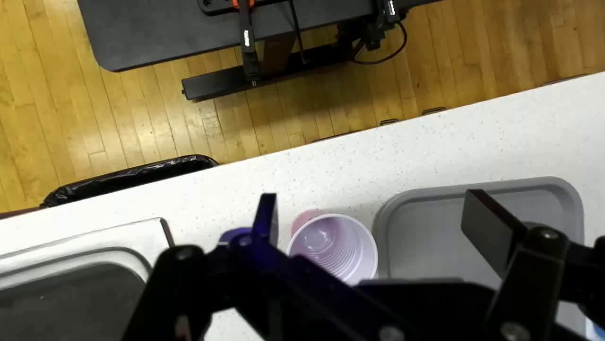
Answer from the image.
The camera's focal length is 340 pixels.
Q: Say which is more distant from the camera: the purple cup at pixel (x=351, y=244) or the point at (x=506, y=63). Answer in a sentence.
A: From the camera's viewpoint, the farther of the purple cup at pixel (x=351, y=244) and the point at (x=506, y=63) is the point at (x=506, y=63).
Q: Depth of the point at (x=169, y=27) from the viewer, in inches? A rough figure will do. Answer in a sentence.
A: The point at (x=169, y=27) lies at roughly 17 inches from the camera.
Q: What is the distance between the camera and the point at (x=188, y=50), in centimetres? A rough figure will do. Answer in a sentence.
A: The point at (x=188, y=50) appears at a camera distance of 45 centimetres.
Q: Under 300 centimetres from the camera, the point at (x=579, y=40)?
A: yes
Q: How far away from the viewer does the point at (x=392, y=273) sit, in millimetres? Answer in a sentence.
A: The depth of the point at (x=392, y=273) is 471 millimetres.
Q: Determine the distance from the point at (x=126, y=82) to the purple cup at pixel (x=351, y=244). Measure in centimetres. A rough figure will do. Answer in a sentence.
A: The estimated distance from the purple cup at pixel (x=351, y=244) to the point at (x=126, y=82) is 114 centimetres.
